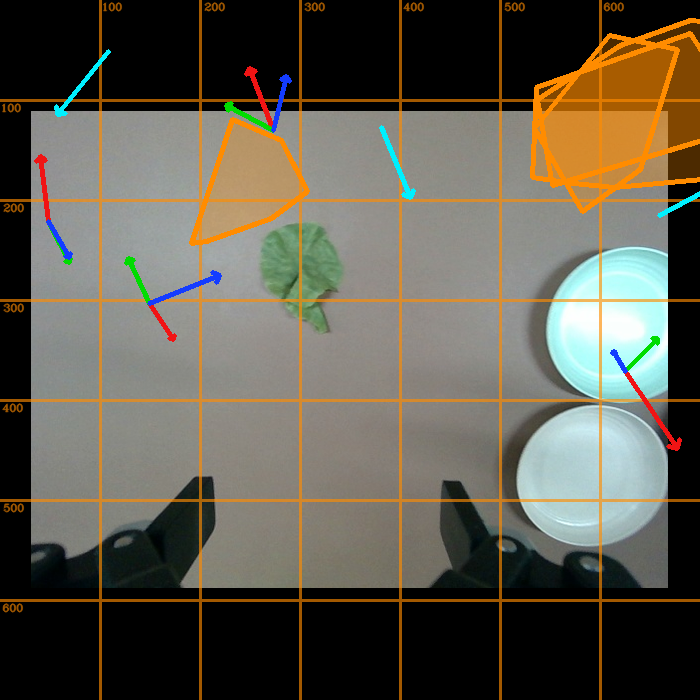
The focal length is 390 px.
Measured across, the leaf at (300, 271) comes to 11 cm.
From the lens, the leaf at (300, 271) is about 51 cm away.
